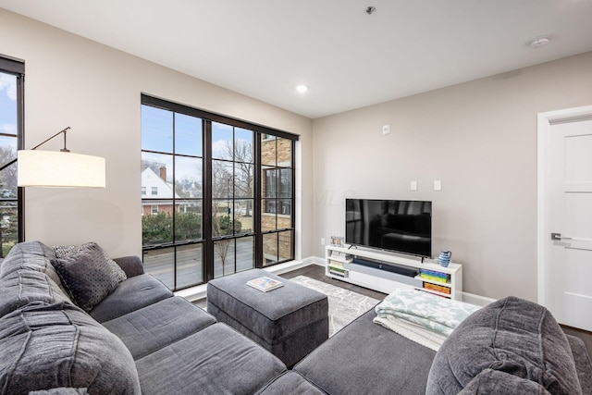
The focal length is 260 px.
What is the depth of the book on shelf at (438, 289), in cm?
298.6
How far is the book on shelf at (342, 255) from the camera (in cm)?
387.8
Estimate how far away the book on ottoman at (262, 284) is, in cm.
224.9
